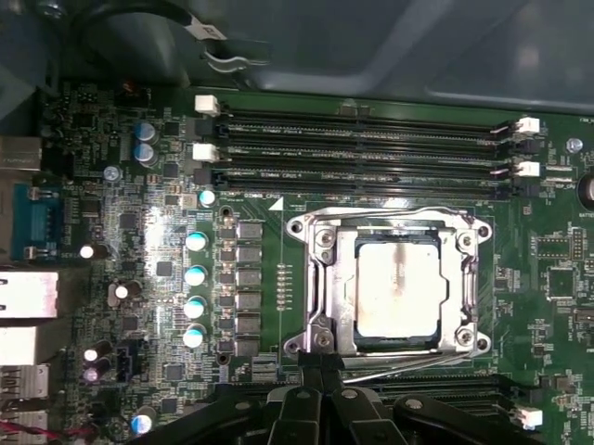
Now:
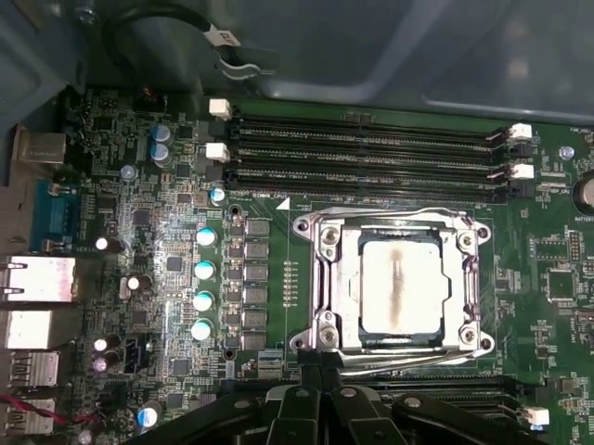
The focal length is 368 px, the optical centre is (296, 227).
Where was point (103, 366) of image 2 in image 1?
[94, 376]
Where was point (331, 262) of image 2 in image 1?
[327, 265]
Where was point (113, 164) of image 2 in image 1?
[96, 164]
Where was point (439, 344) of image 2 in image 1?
[435, 346]
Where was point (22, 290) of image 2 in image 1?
[4, 307]
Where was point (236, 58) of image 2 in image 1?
[222, 51]
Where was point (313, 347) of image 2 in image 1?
[307, 350]
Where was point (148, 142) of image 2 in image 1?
[131, 140]
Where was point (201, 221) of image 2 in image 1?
[191, 223]
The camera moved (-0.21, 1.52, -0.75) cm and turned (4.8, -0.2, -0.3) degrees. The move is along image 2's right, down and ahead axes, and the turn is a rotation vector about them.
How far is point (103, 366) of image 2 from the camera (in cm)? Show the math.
Same point in image 1: (94, 376)
Lens distortion: small
With the camera's turn undone = (94, 376) rotated by (-4.8, 0.2, 0.3) degrees = (87, 412)
Disparity in y = 412 − 366 = 46 px
Pixels from centre = 412 − 227 = 185 px
Depth = (focal length × move down − pixels from centre × move ahead) / disparity = (368 × 1.52 − 185 × (-0.75)) / 46 = (559.36 − (-138.75)) / 46 = 698.11 / 46 = 15.2 cm
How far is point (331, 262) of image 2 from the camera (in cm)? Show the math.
Same point in image 1: (327, 265)
Lens distortion: small
With the camera's turn undone = (327, 265) rotated by (-4.8, 0.2, 0.3) degrees = (328, 297)
Disparity in y = 297 − 262 = 35 px
Pixels from centre = 297 − 227 = 70 px
Depth = (focal length × move down − pixels from centre × move ahead) / disparity = (368 × 1.52 − 70 × (-0.75)) / 35 = (559.36 − (-52.5)) / 35 = 611.86 / 35 = 17.5 cm
